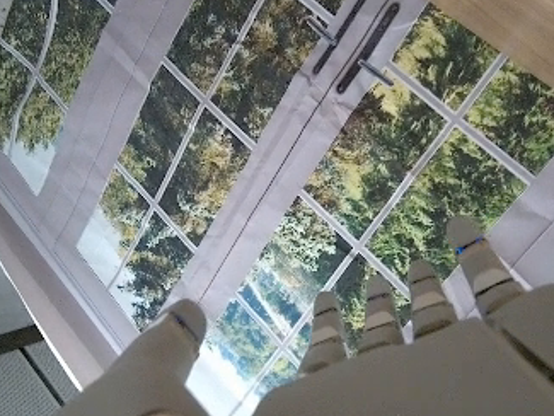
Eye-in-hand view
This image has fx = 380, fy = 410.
Input: For this image, determine the depth of the spot at pixel (x=74, y=14). Measure in mm.
Output: 800 mm
Input: For this image, determine the depth of the spot at pixel (x=19, y=263). Measure in mm.
Output: 897 mm
Input: For this image, determine the depth of the spot at pixel (x=212, y=358). Measure in mm.
Output: 654 mm
Input: For this image, determine the depth of the spot at pixel (x=16, y=106). Measure in mm.
Output: 894 mm
Input: For this image, determine the depth of the spot at pixel (x=31, y=62). Measure in mm.
Output: 866 mm
Input: For this image, determine the depth of the spot at pixel (x=541, y=241). Measure in mm.
Output: 427 mm
Input: Can you estimate how far the spot at pixel (x=74, y=14) is from the spot at pixel (x=31, y=62)? Measure in mm.
Output: 149 mm
